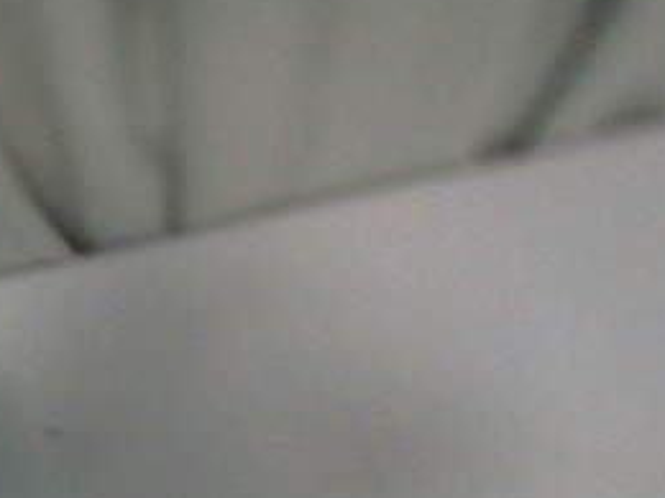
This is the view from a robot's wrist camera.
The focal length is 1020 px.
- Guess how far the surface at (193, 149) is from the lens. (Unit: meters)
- 0.372 meters or so.
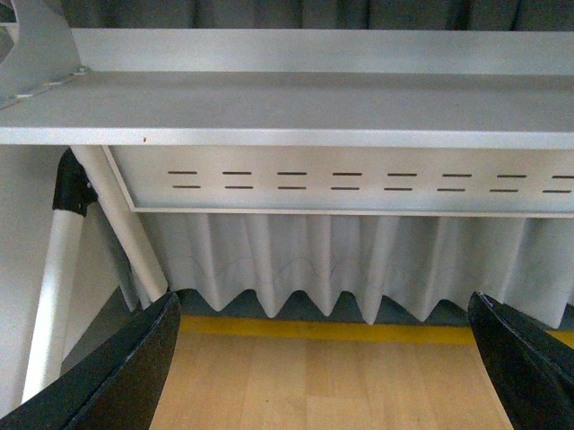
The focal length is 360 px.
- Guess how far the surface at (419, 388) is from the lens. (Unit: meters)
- 0.695 meters or so.
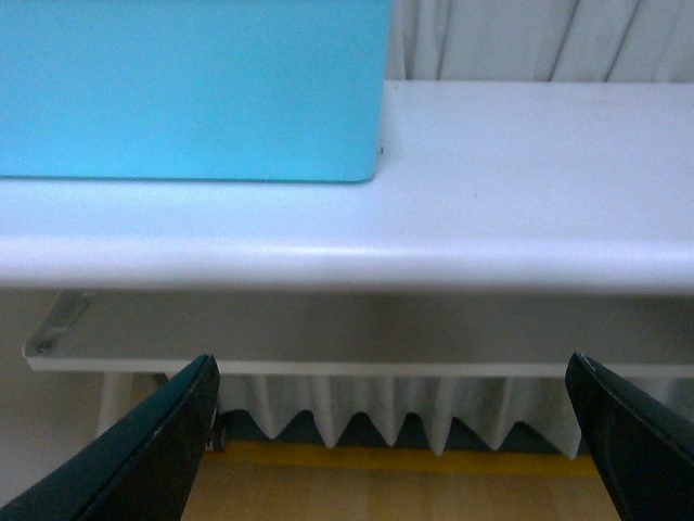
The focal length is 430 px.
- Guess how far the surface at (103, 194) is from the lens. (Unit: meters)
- 0.261 meters or so.
